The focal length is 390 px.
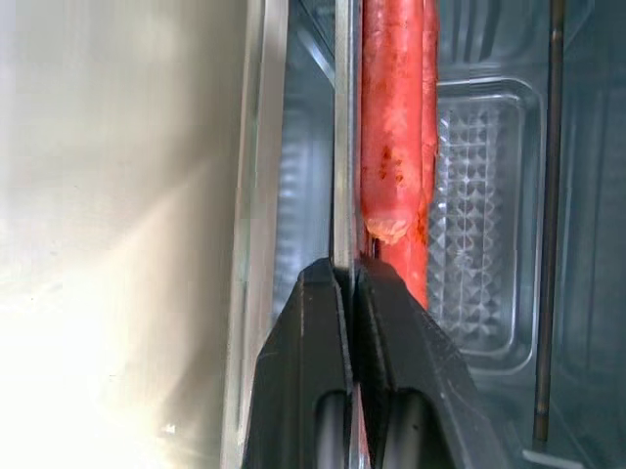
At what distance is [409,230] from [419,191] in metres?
0.013

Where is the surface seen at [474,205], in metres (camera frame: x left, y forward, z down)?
(-0.133, 0.307, -0.023)

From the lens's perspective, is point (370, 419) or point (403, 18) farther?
point (403, 18)

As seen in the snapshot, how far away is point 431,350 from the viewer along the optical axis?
6.3cm

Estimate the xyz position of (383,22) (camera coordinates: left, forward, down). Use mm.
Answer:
(-19, 95, -53)

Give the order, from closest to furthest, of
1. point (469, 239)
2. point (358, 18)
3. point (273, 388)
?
1. point (273, 388)
2. point (358, 18)
3. point (469, 239)

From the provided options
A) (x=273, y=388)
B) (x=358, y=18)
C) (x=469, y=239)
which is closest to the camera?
(x=273, y=388)

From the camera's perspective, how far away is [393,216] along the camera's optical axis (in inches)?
3.51

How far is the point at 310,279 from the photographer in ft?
0.265

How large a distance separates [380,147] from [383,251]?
0.028 m

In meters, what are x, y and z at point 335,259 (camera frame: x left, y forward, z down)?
(-0.006, 0.084, 0.006)

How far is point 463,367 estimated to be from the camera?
64 mm

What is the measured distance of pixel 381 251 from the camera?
102mm

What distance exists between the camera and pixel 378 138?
0.297ft

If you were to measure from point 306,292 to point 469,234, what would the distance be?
0.805ft

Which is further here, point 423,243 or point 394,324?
point 423,243

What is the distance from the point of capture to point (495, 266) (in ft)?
0.928

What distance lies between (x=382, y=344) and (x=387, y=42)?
7.3 centimetres

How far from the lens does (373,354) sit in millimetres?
64

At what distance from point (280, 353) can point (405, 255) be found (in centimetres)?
5.2

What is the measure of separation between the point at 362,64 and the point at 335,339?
67mm

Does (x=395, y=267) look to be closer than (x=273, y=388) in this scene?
No

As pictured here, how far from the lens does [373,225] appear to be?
0.300 feet
